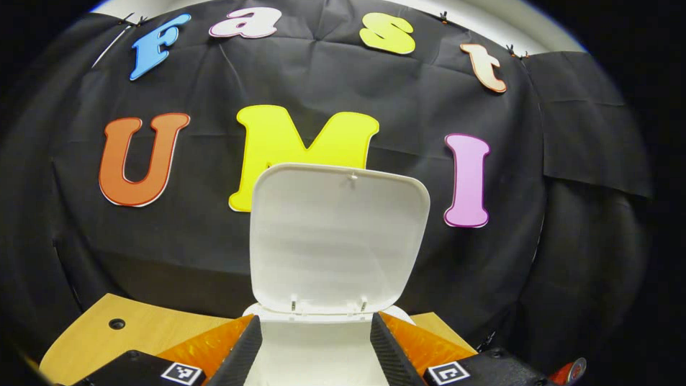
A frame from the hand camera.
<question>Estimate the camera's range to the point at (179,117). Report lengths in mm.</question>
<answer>~464 millimeters</answer>
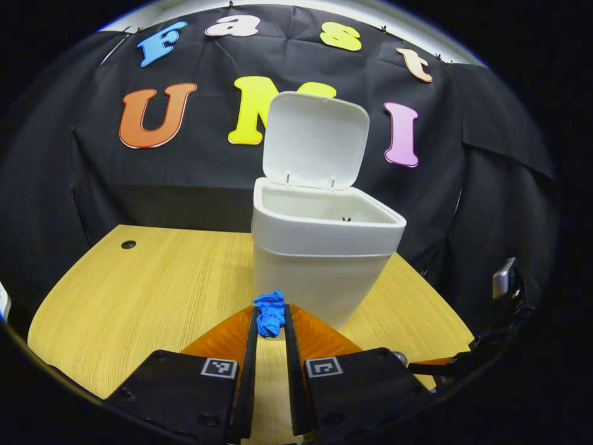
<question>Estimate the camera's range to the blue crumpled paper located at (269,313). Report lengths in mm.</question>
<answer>~124 millimeters</answer>
